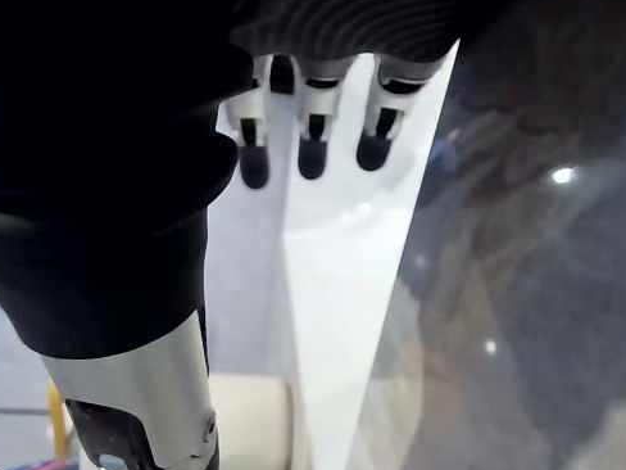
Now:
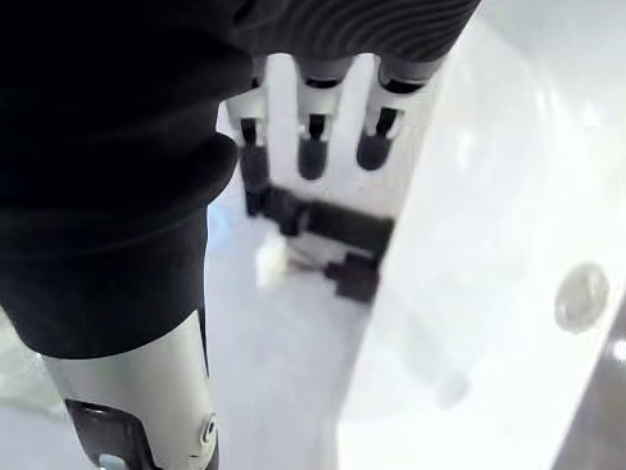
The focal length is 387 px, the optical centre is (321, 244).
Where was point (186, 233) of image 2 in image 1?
on the gripper
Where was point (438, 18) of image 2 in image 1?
on the gripper
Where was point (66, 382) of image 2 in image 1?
on the gripper
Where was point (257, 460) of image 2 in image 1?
[216, 317]
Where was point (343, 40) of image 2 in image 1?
on the gripper
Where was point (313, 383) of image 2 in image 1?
[258, 231]
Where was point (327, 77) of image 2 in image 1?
on the gripper
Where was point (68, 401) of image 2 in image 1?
on the gripper
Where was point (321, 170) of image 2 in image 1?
on the gripper
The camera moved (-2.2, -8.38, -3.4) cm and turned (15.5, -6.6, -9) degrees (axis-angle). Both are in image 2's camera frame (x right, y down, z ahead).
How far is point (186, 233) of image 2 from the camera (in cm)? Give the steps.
Same point in image 1: it moves with the camera, so can't triangulate
Depth ~ 6.4 cm
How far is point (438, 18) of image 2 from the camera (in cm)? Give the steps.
Same point in image 1: it moves with the camera, so can't triangulate
Depth ~ 8.1 cm
